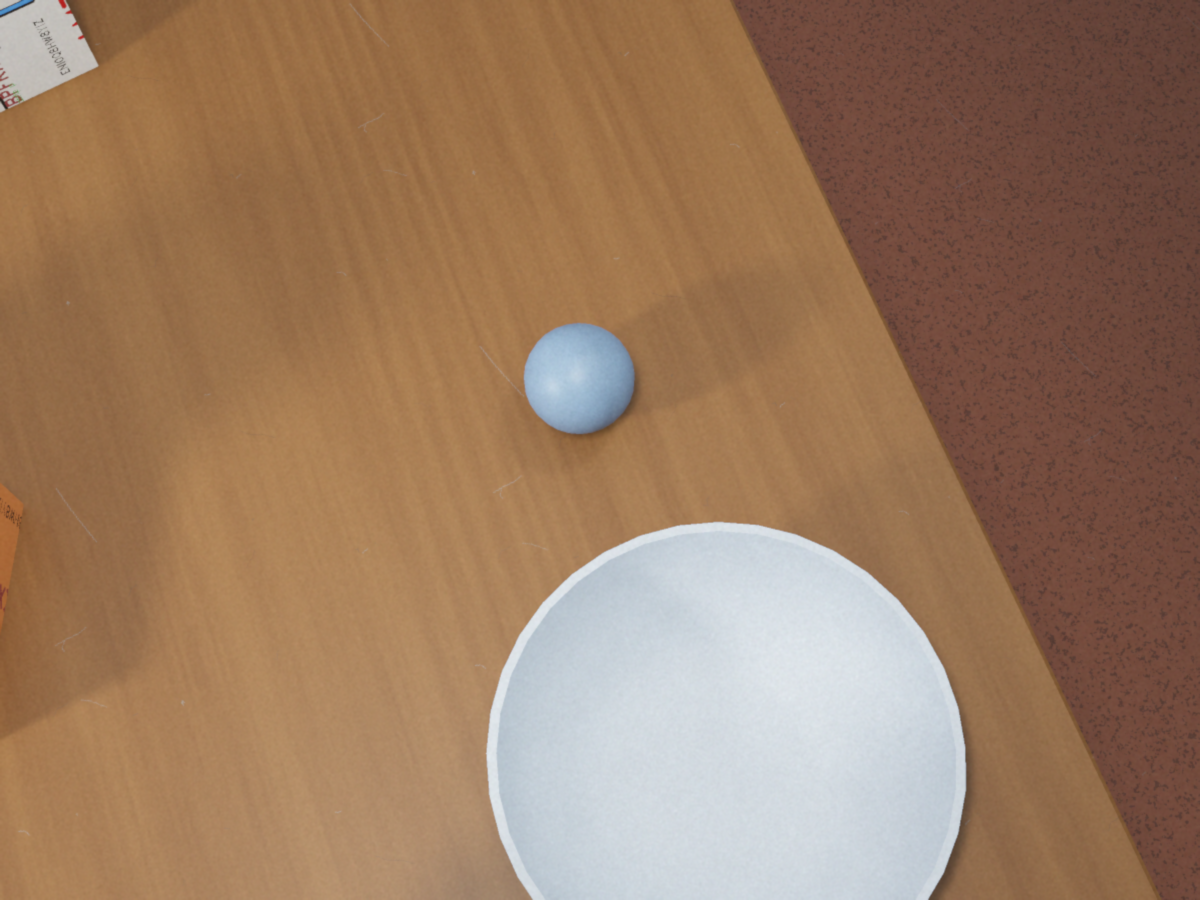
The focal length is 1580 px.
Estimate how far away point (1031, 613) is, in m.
1.433
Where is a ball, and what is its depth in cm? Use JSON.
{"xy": [579, 378], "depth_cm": 54.9}
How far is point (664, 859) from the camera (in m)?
0.527
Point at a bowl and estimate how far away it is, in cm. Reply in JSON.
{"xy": [725, 729], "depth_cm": 54.2}
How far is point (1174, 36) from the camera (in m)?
1.645
